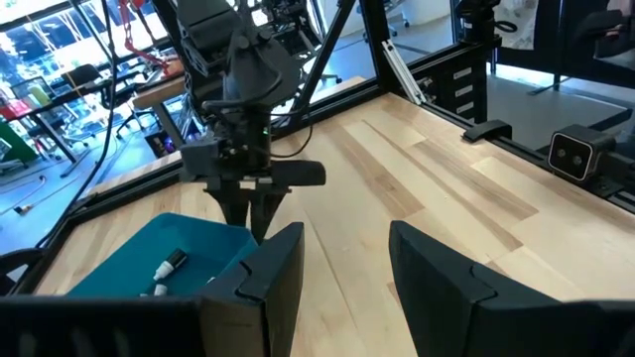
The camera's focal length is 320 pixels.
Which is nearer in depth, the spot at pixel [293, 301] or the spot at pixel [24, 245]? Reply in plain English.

Closer: the spot at pixel [293, 301]

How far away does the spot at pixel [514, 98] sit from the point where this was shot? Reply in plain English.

Somewhere near 2.16 metres.

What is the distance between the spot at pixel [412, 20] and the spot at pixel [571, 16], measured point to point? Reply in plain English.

Around 2.25 metres.

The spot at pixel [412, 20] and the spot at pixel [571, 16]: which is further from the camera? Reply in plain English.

The spot at pixel [412, 20] sits farther back.

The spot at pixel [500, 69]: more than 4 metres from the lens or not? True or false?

False

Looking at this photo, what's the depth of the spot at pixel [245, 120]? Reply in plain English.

It's 0.33 metres away.

